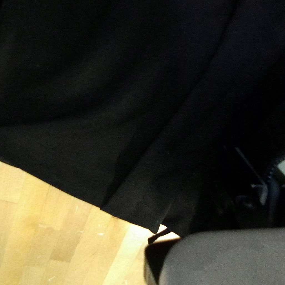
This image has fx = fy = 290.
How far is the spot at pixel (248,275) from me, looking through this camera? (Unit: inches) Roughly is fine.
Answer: 3in
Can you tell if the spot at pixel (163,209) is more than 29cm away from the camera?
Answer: no
